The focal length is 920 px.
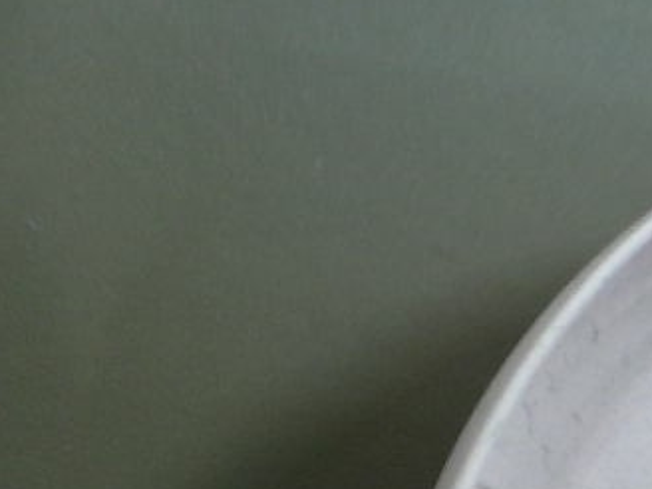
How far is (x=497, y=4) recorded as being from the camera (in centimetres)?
20.4

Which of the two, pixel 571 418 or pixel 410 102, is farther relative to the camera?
pixel 410 102

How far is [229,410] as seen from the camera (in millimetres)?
194

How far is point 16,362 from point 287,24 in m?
0.089

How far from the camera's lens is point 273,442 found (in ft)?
0.643

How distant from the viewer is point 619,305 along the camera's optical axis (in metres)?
0.179

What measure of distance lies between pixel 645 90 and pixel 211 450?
0.409 ft

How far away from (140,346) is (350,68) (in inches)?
2.89

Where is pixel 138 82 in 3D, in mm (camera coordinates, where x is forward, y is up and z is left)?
(190, 33, 38)

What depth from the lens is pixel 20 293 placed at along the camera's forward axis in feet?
0.610

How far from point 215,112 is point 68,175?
33mm

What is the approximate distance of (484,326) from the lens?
0.672ft

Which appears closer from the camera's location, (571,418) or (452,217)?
(571,418)

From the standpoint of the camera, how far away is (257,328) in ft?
0.640

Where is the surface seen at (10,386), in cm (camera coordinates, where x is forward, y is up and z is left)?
(18.6, -2.9, 6.4)

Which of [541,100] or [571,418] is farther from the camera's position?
[541,100]

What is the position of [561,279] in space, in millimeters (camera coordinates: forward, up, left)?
(208, -8, -53)

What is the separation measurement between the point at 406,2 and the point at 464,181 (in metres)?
0.040

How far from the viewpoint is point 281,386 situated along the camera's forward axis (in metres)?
0.196

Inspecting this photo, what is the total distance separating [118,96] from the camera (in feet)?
0.620

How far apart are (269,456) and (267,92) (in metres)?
0.077
